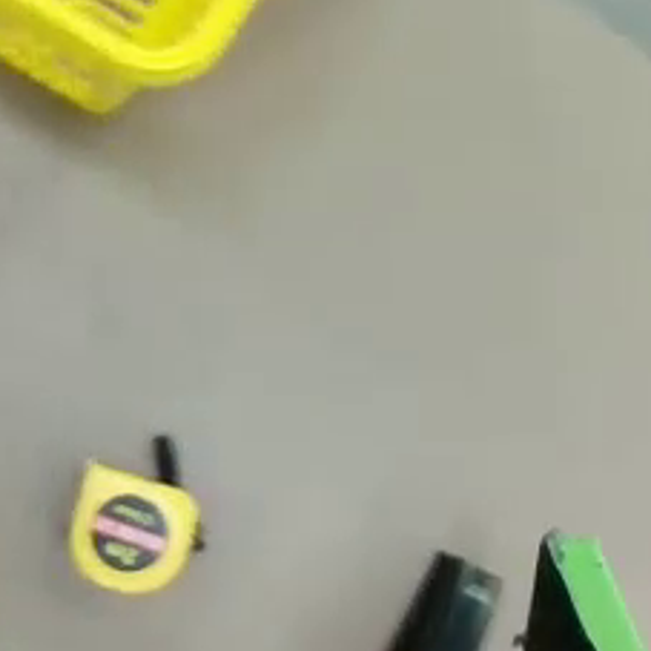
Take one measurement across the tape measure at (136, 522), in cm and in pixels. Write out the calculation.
Real size ~ 6.6 cm
Edge pixels: (71, 547), (194, 500)
Apparent size = sqrt((194 - 71)**2 + (547 - 500)**2) = 132 px
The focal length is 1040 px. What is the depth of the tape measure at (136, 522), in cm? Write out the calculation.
Depth = focal length * real size / apparent size = 1040 * 6.6 / 132 = 52.0 cm
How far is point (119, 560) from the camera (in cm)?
49.8
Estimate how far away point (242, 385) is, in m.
0.548
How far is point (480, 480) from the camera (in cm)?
56.5
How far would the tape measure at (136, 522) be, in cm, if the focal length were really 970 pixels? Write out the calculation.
Depth = focal length * real size / apparent size = 970 * 6.6 / 132 = 48.5 cm
